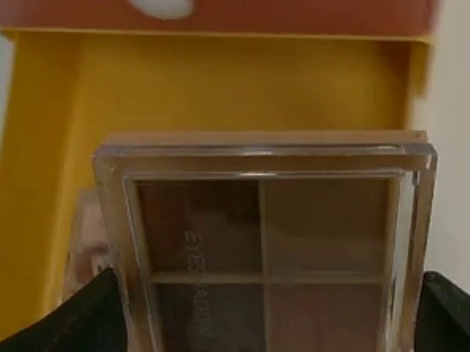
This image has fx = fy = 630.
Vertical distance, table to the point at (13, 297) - 0.031 meters.
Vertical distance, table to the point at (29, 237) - 0.027 meters.
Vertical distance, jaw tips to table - 0.148 meters.
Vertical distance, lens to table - 0.295 meters.
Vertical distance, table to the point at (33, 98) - 0.044 meters.
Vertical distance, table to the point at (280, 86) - 0.000 meters.
